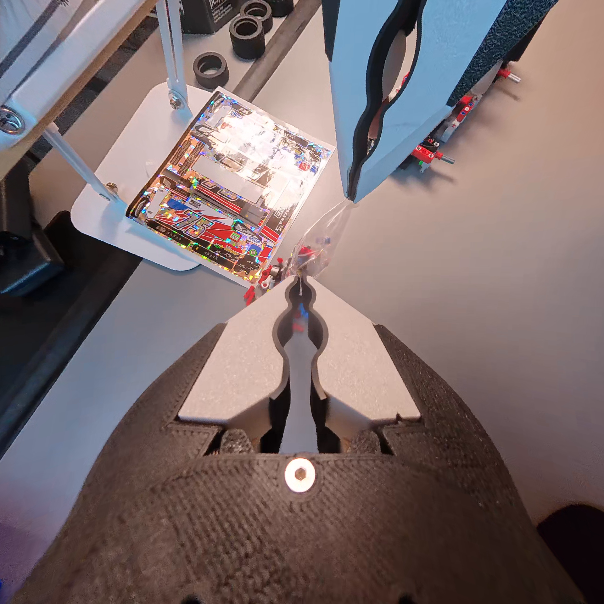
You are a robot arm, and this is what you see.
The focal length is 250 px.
Estimate, in the real 3D scene, the distance from the surface at [125, 47] to the surface at [542, 310]. In centimeters, please. Leave out the unit.
=> 65.7
ok so the surface at [363, 105] and the surface at [542, 310], which one is further away from the camera in this shot
=> surface at [542, 310]
Where along the depth axis is the surface at [48, 413], counting from the camera (centimeters)? Leave out the unit.
=> 24.5
